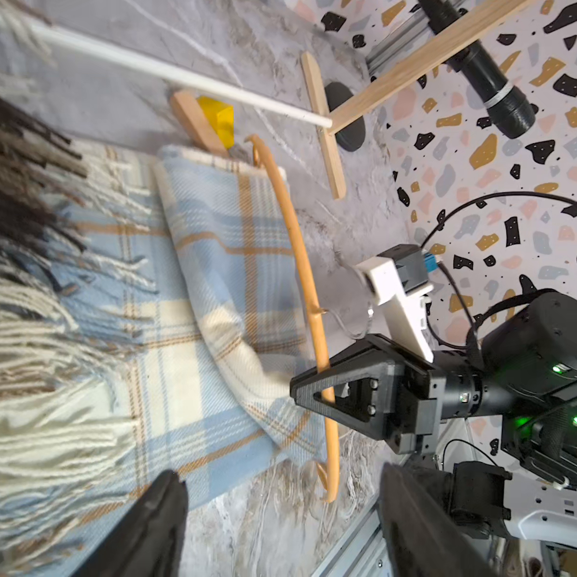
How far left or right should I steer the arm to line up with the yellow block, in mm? Maybe 73 mm left.
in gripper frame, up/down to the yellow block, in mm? 101 mm up.
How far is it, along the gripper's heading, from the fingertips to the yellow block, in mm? I'd say 343 mm.
